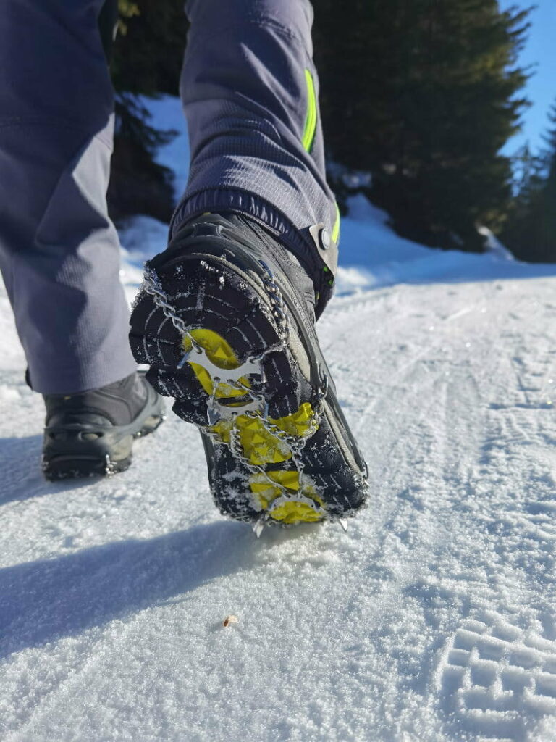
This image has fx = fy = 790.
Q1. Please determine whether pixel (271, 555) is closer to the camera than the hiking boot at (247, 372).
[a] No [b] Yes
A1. a

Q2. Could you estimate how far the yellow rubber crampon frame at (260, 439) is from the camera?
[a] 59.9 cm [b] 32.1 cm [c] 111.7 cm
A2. a

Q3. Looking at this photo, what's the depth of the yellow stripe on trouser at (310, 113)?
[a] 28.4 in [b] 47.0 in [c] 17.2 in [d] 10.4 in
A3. a

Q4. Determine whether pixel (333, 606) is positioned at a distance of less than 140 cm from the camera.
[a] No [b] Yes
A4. b

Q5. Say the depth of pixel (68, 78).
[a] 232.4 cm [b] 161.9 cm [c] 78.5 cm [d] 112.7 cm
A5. c

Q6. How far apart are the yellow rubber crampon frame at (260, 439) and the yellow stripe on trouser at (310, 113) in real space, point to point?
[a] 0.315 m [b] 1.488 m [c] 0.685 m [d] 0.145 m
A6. a

